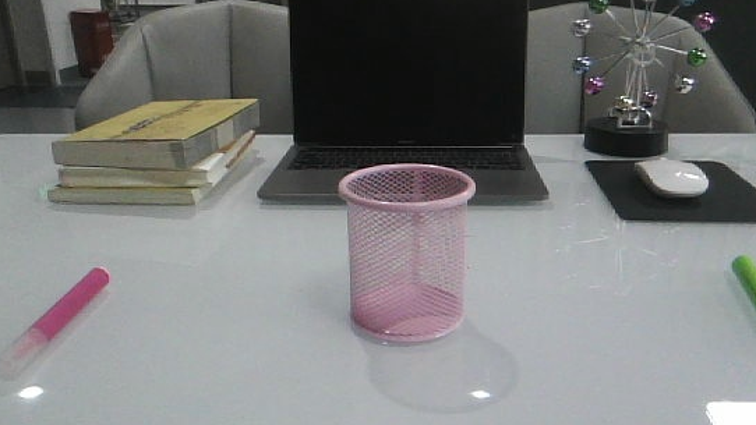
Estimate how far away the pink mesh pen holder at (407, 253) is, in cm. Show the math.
Opposite edges: (407, 163), (407, 343)
Actual span ≈ 13.0 cm
Span in pixels = 343 − 163 = 180 px
Focal length ≈ 690 px
Distance from the camera = focal length × actual span / span in pixels = 690 × 13.0 / 180 = 49.8 cm
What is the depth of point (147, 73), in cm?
120.4
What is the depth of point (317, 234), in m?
0.646
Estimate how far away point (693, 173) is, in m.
0.715
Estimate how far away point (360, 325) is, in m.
0.467
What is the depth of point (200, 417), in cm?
38.8
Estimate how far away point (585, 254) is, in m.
0.593
